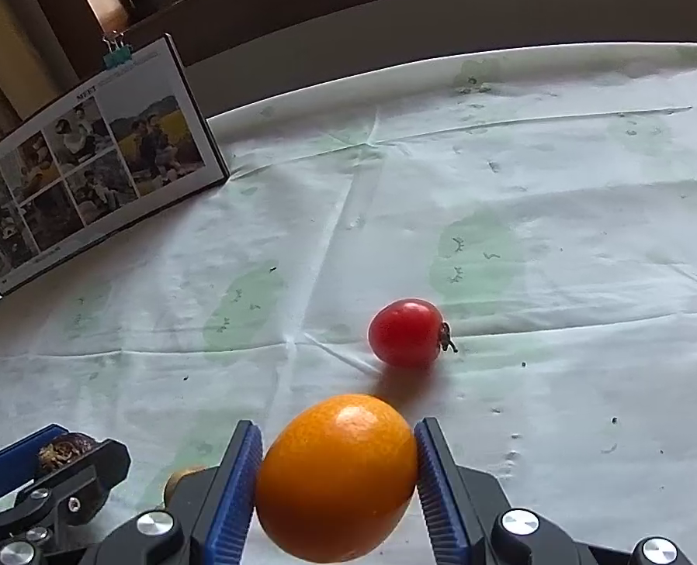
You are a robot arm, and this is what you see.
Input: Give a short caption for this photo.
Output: Gripper holding an orange fruit
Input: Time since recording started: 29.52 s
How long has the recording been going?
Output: 29.52 s
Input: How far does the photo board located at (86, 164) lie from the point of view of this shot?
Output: 383 millimeters
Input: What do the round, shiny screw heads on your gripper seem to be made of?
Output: They seem to be made of metal.
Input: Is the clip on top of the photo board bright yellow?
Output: No, the clip on top of the photo board is teal.
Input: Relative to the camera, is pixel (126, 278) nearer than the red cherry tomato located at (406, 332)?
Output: no
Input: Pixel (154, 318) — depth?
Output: 277 millimeters
